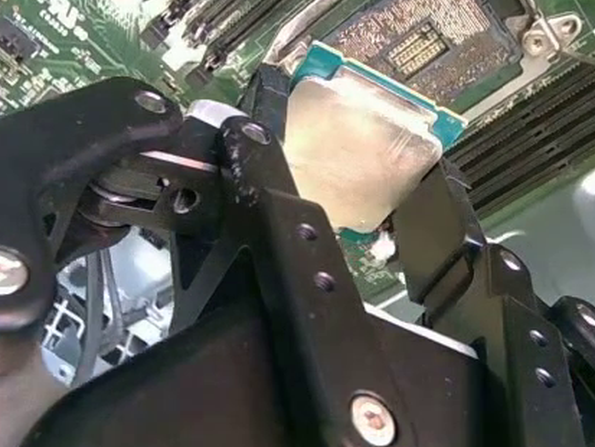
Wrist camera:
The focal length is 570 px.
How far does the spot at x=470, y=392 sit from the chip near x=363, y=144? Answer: 73 millimetres.
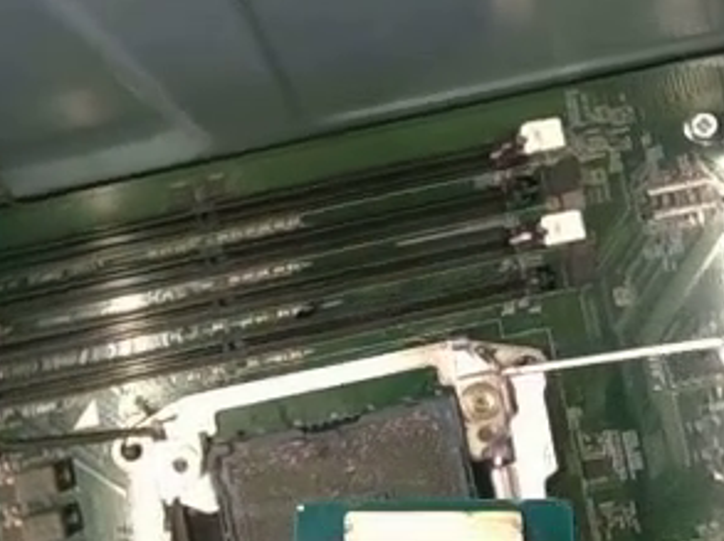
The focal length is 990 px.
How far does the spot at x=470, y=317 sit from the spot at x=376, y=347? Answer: 23 millimetres.
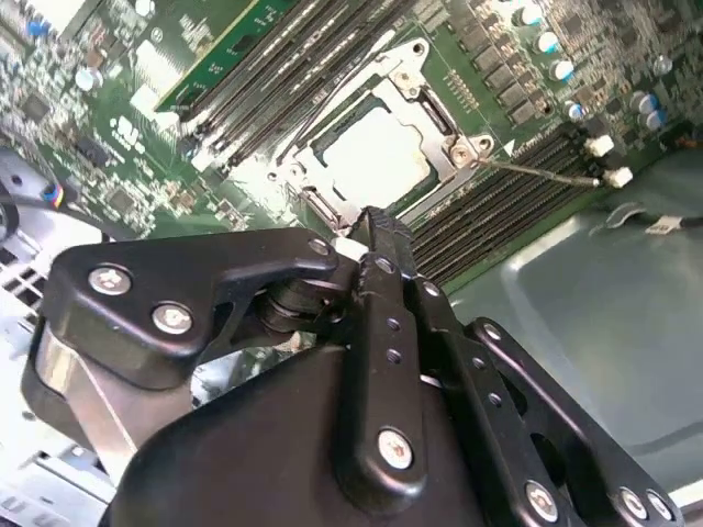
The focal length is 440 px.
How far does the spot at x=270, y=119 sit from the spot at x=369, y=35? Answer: 60 millimetres.
